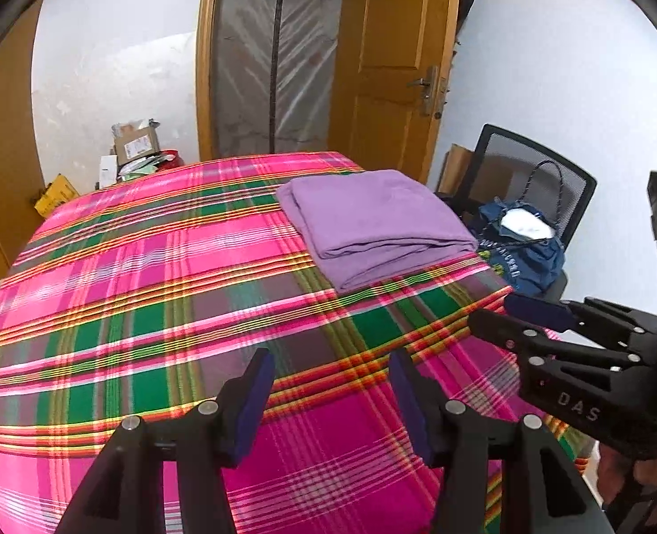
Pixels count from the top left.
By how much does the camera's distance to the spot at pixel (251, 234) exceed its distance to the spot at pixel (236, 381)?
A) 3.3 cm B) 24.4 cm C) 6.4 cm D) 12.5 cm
B
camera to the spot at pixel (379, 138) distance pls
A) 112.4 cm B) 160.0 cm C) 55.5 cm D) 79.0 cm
A
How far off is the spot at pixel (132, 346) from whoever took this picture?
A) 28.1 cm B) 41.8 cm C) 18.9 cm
C
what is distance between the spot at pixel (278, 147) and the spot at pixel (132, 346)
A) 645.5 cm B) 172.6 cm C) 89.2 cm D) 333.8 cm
B
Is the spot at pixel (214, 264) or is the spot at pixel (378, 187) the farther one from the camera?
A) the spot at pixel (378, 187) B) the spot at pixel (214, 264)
A
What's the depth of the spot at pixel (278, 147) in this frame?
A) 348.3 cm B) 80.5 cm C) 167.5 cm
C
